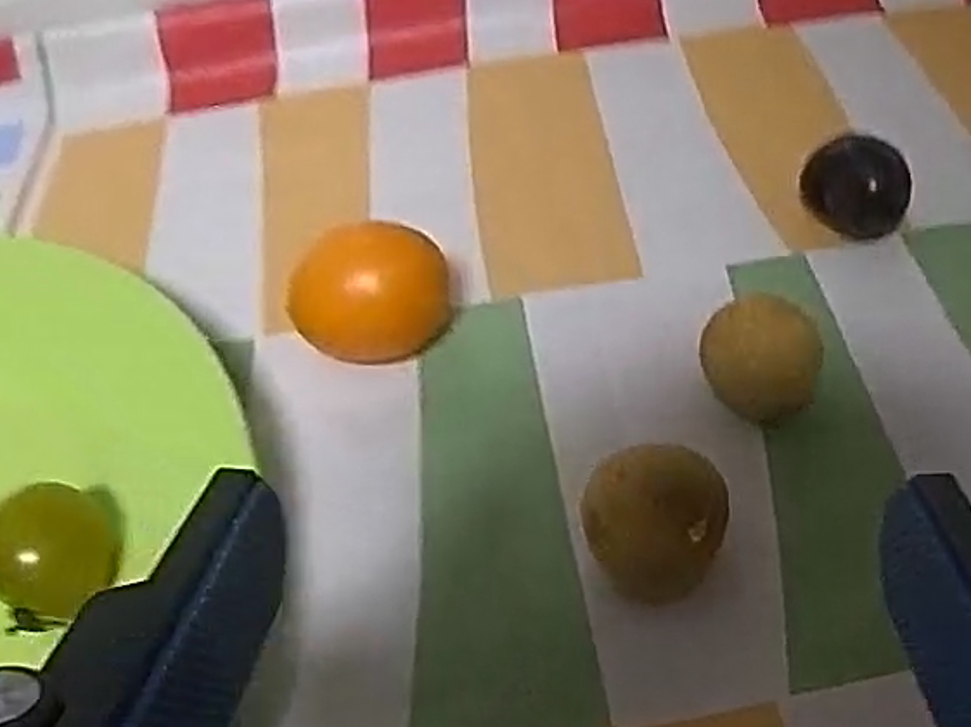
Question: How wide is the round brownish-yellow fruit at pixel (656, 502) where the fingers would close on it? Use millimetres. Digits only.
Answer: 26

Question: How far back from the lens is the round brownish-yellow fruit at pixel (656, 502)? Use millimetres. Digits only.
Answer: 186

